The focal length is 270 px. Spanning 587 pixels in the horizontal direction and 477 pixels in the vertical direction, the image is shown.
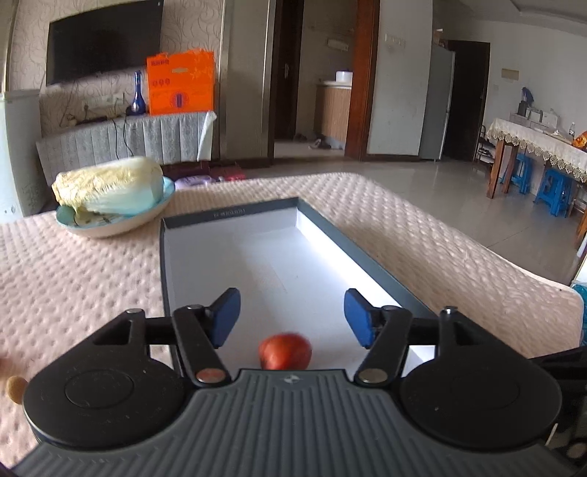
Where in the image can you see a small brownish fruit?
(15, 387)

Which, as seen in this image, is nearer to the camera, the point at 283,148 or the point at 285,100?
the point at 283,148

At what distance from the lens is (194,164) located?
168.4 centimetres

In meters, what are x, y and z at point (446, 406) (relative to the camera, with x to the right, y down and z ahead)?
(0.034, 0.039, 0.044)

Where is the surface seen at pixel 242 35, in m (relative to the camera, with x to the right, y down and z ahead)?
(-0.378, -1.475, 1.668)

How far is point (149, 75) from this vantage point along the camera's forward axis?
1.26 m

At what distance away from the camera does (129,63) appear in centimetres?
140.8

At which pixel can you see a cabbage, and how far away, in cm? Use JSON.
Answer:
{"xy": [110, 191], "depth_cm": 32.3}

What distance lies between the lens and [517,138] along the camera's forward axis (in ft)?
5.39

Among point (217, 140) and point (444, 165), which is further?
point (444, 165)

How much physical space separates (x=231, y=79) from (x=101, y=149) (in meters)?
1.07

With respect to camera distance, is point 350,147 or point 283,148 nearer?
point 350,147

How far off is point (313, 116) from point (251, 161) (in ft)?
5.69

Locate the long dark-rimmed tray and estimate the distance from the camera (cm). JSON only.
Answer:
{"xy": [363, 253], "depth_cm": 25.0}

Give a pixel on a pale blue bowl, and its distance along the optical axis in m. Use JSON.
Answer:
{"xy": [110, 228], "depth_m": 0.302}

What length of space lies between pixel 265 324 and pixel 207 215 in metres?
0.15

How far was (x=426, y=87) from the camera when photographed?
253.8 cm

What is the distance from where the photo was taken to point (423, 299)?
251 mm

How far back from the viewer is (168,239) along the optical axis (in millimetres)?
290

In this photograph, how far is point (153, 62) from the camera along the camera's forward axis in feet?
4.01

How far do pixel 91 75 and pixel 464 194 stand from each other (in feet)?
10.71

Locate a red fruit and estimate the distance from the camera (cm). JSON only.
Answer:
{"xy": [285, 351], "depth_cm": 15.3}
